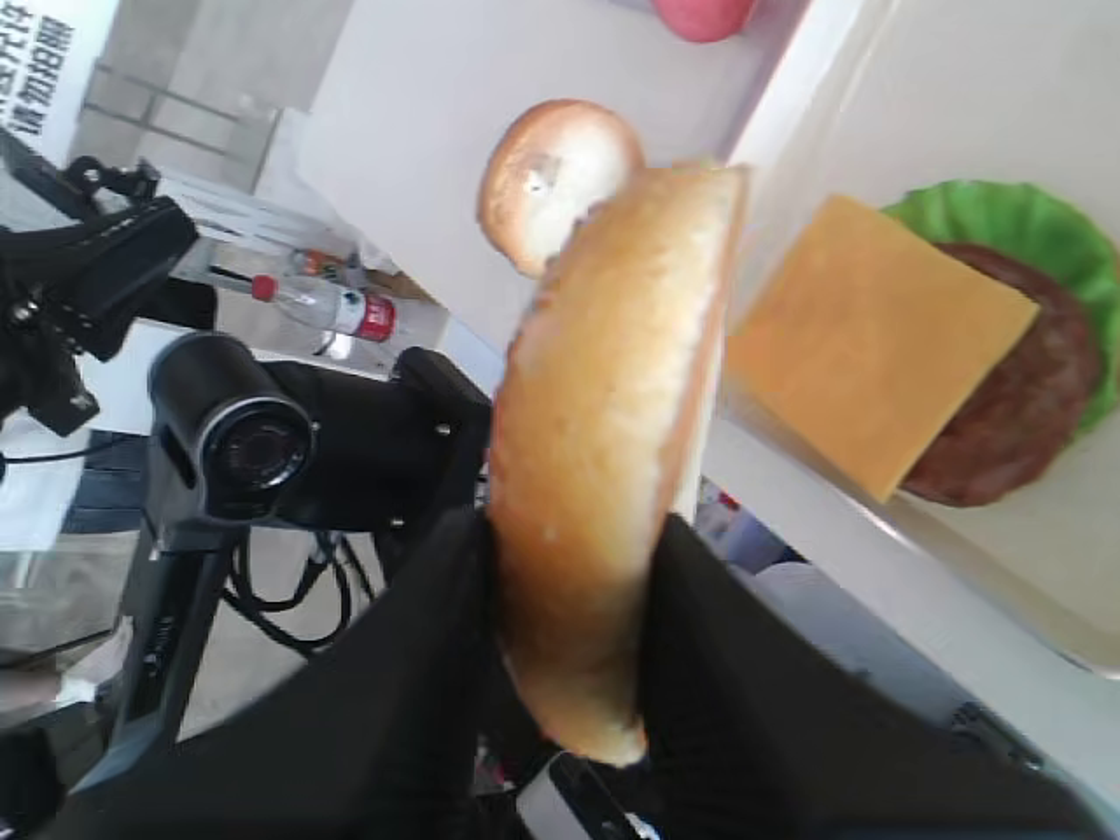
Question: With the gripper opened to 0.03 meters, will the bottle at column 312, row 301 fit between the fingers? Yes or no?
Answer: No

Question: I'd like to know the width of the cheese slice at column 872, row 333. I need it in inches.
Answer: 3.4

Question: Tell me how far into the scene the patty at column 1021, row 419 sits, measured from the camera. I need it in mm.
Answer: 289

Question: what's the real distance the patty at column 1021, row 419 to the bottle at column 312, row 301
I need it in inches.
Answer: 40.1

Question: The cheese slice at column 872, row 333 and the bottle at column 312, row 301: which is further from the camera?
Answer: bottle

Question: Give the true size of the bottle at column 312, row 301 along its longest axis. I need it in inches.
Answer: 8.5

